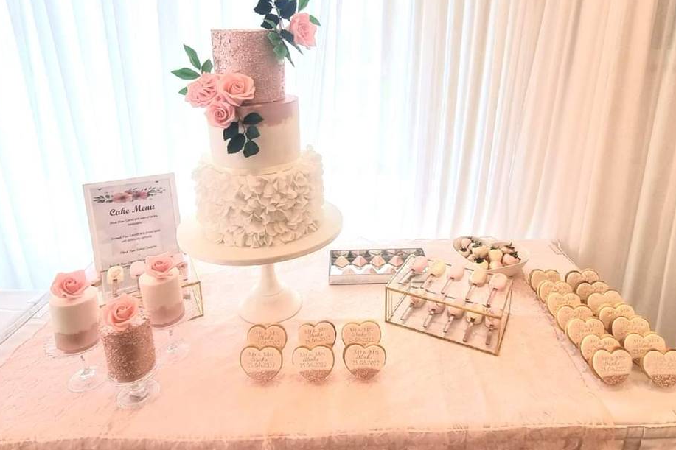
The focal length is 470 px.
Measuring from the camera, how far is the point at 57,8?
1598mm

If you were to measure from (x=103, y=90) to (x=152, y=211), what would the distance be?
0.73m

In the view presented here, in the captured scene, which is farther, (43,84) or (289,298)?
(43,84)

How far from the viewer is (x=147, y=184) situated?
1.23 meters

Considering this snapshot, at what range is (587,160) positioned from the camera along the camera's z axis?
146 centimetres

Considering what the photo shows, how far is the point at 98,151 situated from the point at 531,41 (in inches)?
61.9

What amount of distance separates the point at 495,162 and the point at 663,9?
24.6 inches

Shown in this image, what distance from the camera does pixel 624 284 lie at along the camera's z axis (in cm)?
151

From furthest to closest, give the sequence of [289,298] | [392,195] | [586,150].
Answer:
[392,195]
[586,150]
[289,298]

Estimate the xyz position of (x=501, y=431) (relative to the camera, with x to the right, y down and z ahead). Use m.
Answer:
(0.30, 0.38, 0.86)

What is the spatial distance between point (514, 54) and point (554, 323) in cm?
87

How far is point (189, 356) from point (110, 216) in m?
0.43

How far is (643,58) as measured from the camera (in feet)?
4.21

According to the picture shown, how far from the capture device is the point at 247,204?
1.01 metres

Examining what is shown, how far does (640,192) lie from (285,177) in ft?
3.71

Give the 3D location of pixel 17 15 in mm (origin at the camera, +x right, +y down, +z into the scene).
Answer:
(-1091, -713, 1613)

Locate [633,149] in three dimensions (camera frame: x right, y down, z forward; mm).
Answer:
(882, -226, 1387)

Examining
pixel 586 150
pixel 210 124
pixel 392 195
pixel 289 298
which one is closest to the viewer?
pixel 210 124

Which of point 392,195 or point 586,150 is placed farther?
point 392,195

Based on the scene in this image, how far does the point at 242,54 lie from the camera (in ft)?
3.29

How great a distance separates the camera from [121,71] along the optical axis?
1.65m

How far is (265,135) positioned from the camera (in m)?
1.02

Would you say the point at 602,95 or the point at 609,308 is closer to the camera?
the point at 609,308
